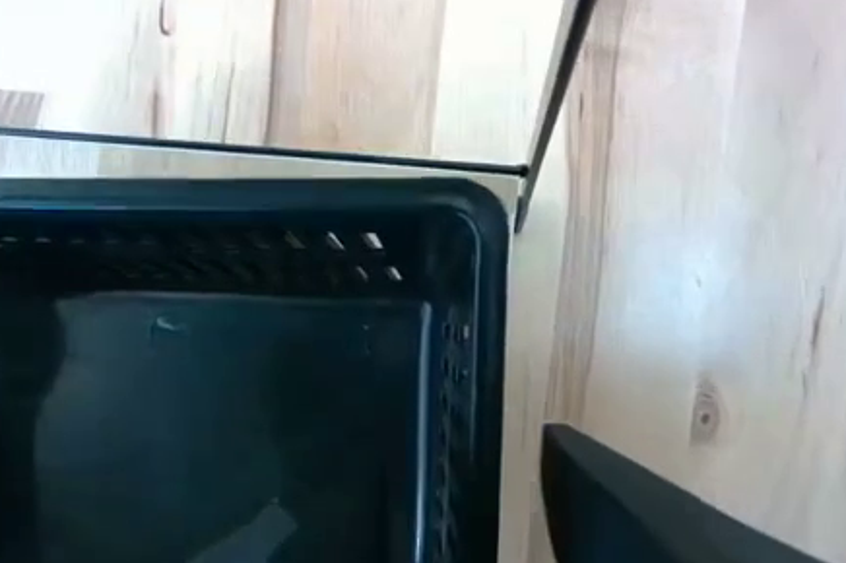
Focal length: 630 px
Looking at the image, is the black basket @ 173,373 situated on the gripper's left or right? left
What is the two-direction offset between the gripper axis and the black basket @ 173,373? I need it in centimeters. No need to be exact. left by 9 cm; down by 2 cm
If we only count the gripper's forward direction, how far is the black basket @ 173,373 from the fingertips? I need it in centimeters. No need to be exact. 9 cm
